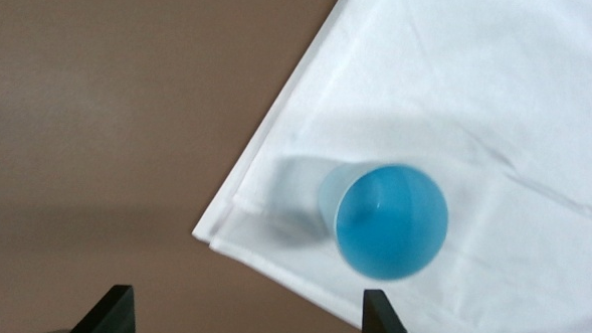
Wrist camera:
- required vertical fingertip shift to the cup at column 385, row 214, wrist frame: 3 millimetres up.
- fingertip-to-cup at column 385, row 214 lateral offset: 102 millimetres right.
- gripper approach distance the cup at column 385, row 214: 156 millimetres.
